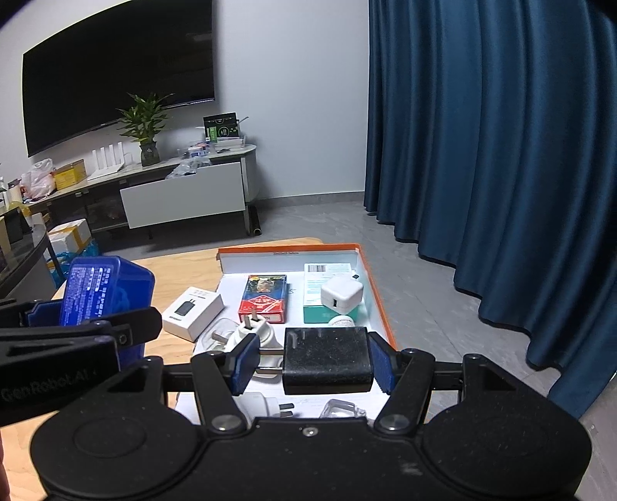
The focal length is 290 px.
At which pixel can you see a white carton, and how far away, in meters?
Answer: <193, 308>, 0.349 meters
